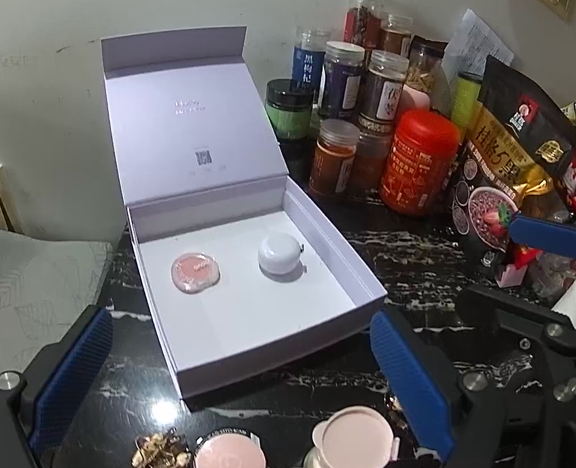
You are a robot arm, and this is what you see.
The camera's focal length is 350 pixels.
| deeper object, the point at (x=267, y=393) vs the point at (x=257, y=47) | point at (x=257, y=47) |
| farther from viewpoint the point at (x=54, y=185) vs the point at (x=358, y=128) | point at (x=54, y=185) |
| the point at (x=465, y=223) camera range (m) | 0.501 |
